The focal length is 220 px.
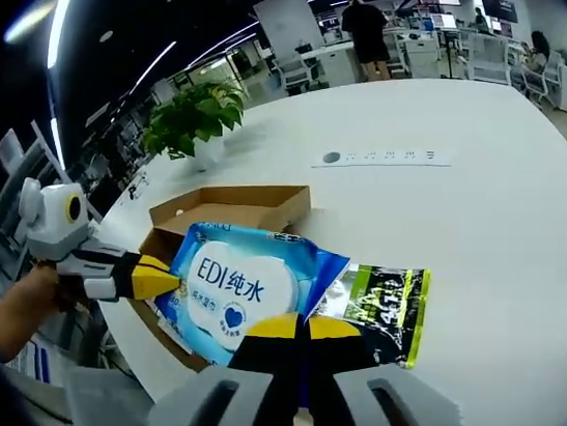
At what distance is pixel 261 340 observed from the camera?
8.2 cm

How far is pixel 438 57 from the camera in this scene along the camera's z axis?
1.628 metres

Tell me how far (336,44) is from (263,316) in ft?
18.219

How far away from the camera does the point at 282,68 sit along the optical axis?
2776 mm

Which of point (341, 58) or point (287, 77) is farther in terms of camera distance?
point (287, 77)

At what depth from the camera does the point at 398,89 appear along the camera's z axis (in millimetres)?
606

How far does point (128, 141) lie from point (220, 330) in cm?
682.0

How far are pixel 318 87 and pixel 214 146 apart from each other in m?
2.883

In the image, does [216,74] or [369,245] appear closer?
[369,245]

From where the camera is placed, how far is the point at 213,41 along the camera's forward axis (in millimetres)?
4411

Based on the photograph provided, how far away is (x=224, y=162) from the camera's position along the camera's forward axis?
0.707m

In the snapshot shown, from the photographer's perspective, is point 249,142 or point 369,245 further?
point 249,142

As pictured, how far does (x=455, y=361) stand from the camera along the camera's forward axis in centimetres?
13.2

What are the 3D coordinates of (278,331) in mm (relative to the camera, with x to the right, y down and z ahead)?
(-3, 54, 90)

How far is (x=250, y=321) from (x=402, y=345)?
6.70 inches

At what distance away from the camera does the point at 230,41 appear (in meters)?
4.447

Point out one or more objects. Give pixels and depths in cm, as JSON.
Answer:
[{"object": "green-black pouch", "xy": [381, 308], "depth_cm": 21.4}, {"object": "pack", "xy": [241, 289], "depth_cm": 13.8}]

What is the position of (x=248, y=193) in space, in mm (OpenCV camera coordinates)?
(-69, -39, 425)
